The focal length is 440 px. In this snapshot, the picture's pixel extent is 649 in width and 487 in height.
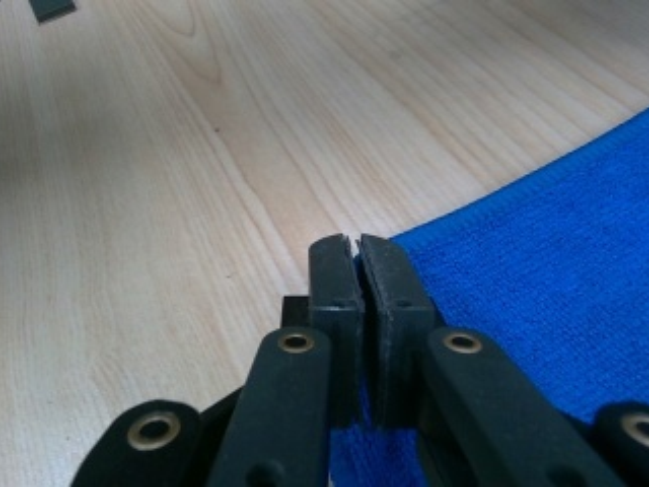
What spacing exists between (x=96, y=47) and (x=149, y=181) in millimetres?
98

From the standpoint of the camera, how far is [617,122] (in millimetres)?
157

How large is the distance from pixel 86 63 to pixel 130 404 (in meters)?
0.165

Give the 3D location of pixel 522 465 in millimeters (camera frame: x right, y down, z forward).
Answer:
(21, 23, 47)

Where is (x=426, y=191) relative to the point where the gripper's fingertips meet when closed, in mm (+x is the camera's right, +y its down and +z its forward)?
(28, -24, 37)

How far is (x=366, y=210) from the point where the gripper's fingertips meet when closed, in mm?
40

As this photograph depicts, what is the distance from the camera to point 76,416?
0.121m

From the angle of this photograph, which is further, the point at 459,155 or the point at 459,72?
the point at 459,72

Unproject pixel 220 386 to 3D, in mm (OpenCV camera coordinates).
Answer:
(-29, 40, 122)

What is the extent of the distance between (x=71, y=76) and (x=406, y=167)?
16.1cm

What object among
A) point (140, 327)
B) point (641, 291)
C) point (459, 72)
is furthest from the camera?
point (459, 72)

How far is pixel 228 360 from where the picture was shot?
0.411 feet

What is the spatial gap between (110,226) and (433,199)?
112mm

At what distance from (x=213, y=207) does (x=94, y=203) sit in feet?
0.153

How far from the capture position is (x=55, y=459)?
0.116 metres

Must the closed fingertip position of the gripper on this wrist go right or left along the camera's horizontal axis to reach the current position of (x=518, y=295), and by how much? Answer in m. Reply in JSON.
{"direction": "right", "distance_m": 0.042}

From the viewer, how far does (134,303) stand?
5.41 inches

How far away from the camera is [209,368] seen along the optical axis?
0.125 metres

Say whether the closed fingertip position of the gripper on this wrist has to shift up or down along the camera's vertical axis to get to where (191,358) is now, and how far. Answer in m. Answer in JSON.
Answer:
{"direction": "down", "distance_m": 0.027}

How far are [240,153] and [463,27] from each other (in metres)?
0.113

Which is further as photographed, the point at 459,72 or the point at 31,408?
the point at 459,72

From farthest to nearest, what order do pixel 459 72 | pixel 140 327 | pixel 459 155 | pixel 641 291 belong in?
1. pixel 459 72
2. pixel 459 155
3. pixel 140 327
4. pixel 641 291

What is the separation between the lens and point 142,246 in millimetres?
148

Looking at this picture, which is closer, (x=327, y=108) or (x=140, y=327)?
(x=140, y=327)

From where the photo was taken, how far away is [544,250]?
11.7 cm

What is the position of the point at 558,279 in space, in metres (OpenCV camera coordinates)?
(0.058, 0.009, 0.111)

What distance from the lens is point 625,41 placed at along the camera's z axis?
17.8 centimetres
